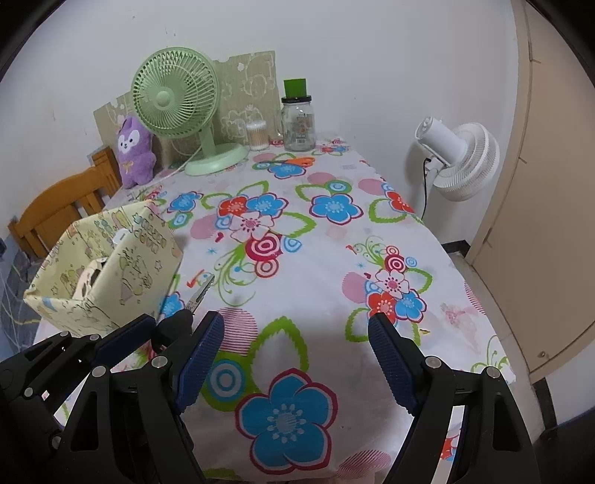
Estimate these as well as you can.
Give the 3D distance separating point (424, 85) and the box seen at (112, 276). Roughly is fine.
About 36 inches
Please report how much more distance separates the camera from point (240, 291) than from point (287, 360). Roughly is fine.
About 2 inches
Looking at this photo, what's the depth of the box seen at (112, 276)? Roughly is fine.
About 6 inches
So which is further, point (424, 85) or point (175, 206)?
Point (424, 85)
